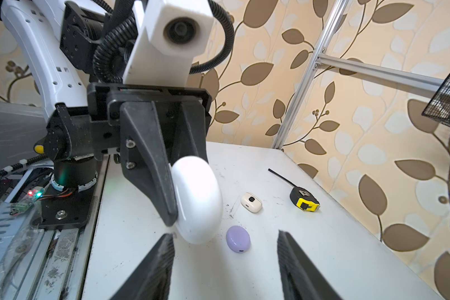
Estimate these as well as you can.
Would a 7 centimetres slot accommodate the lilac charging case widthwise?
Yes.
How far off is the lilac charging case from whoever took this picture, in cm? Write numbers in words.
Thirty-seven centimetres.
